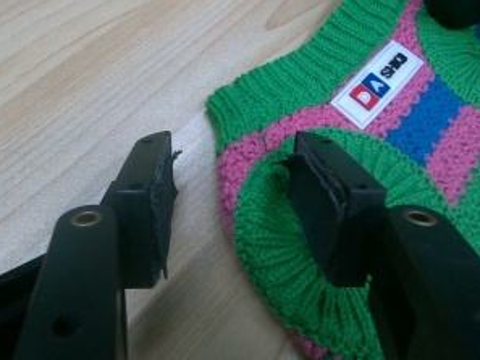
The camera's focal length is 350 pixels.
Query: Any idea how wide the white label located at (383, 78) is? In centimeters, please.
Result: 1.5 cm.
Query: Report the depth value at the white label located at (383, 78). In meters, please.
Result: 0.125 m.
